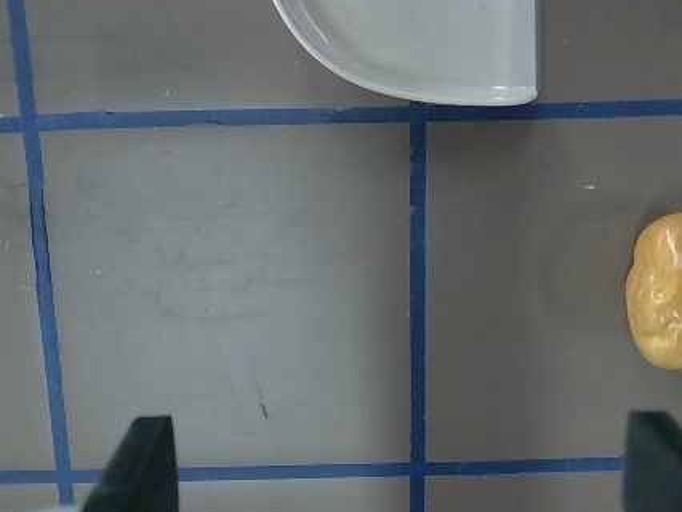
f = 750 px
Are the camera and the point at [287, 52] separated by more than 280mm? yep
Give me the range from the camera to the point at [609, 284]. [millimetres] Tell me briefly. Looks like 482mm.
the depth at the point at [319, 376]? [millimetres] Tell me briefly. That's 495mm.
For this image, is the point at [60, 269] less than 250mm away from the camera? nope
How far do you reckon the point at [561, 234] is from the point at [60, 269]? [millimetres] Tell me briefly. 320mm or so.
